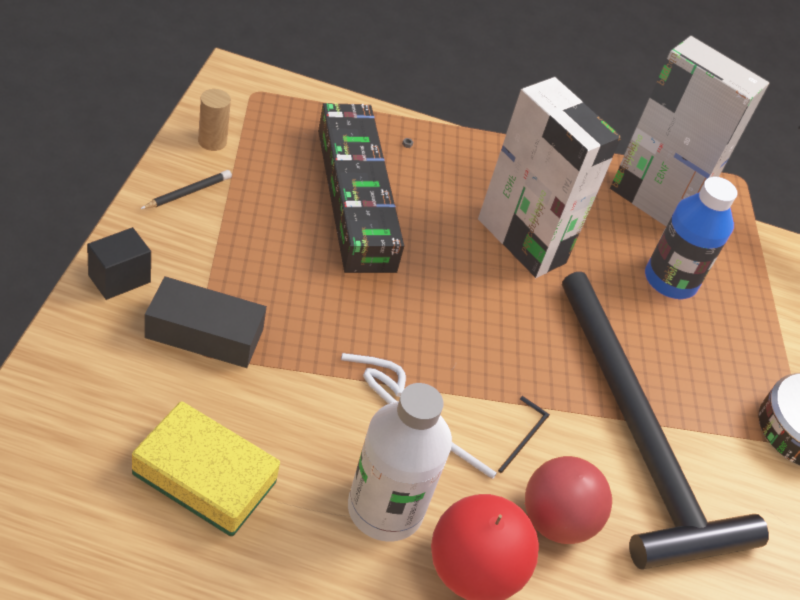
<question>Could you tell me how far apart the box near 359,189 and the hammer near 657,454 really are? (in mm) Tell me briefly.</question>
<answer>roughly 358 millimeters</answer>
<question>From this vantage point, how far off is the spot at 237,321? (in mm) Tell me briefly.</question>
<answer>Around 915 millimeters.</answer>
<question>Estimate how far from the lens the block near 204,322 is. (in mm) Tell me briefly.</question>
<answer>Somewhere near 908 millimeters.</answer>
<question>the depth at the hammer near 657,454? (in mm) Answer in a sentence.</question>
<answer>It's roughly 914 millimeters from the lens.</answer>
